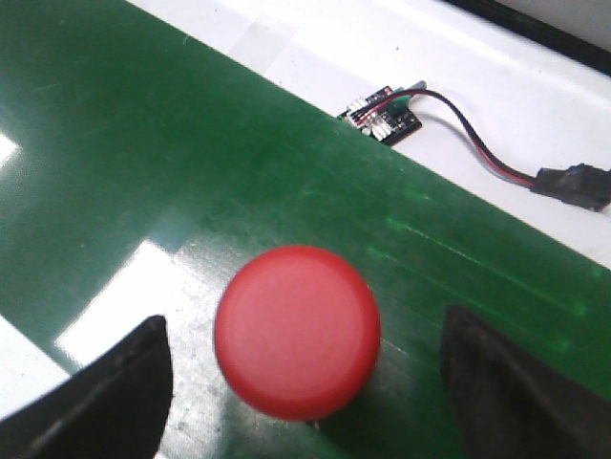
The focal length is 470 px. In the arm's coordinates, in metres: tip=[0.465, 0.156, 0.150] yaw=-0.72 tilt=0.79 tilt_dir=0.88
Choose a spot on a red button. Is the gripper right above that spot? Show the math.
Red button: pixel (298, 324)
Where the gripper would land: (314, 347)
Offset right in the picture ~ -0.004 m
Offset up in the picture ~ 0.005 m
Picture right, in the arm's axes = (cos(yaw), sin(yaw)) = (cos(-0.72), sin(-0.72)) = (0.752, -0.659)
Picture up, in the arm's axes = (-sin(yaw), cos(yaw)) = (0.659, 0.752)
Move = offset right * picture right + offset up * picture up = -0.004 * (0.752, -0.659) + 0.005 * (0.659, 0.752) = (0.000, 0.006) m
New position = tip + move = (0.465, 0.156) + (0.000, 0.006) = (0.465, 0.162) m
Distance to move = sqrt(0.000**2 + 0.006**2) = 0.006 m
Lined up (within 0.02 m)? 0.006 < 0.02, so yes
